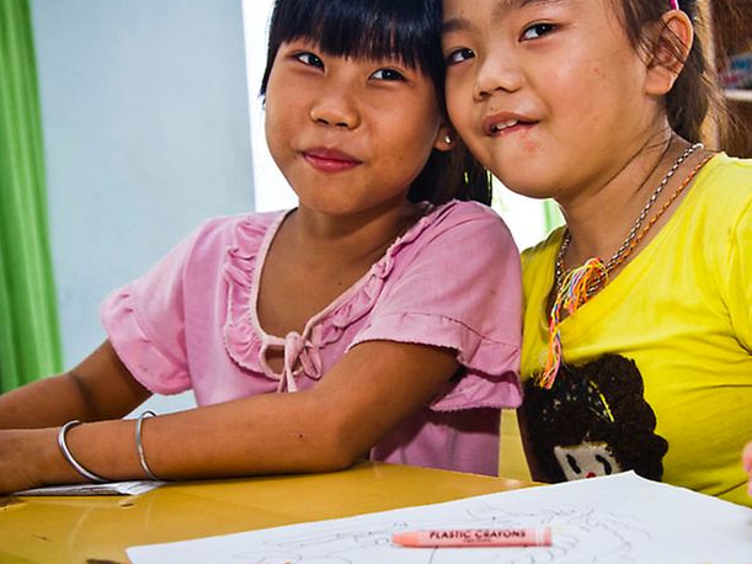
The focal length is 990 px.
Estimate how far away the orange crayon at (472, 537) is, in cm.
58.4
